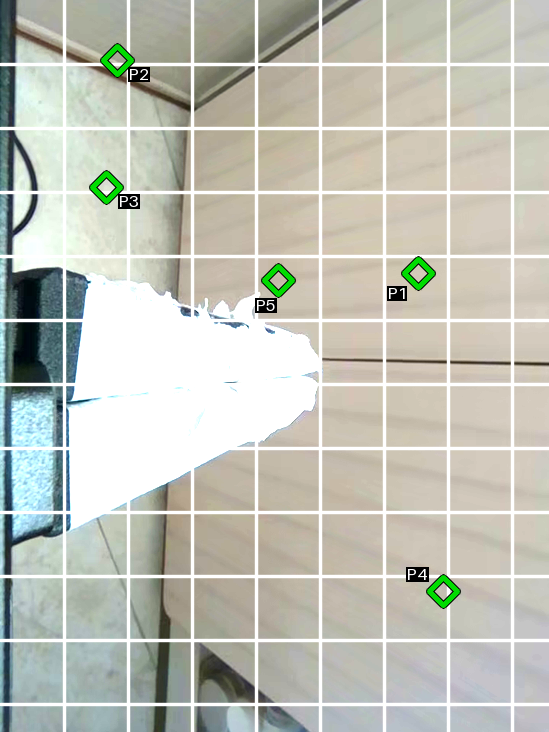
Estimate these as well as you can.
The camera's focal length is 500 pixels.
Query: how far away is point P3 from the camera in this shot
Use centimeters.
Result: 82.0
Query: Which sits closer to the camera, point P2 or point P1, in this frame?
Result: point P1
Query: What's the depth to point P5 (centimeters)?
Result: 66.1
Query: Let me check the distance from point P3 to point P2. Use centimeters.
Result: 20.6
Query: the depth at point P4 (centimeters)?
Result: 47.0
